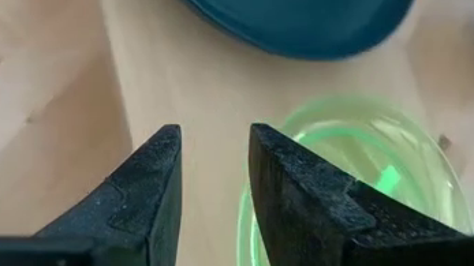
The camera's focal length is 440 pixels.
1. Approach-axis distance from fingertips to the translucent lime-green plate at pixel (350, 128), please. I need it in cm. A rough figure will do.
about 14 centimetres
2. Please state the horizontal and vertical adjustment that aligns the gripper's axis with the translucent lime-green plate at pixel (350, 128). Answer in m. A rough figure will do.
0.09 metres to the right / 0.07 metres down
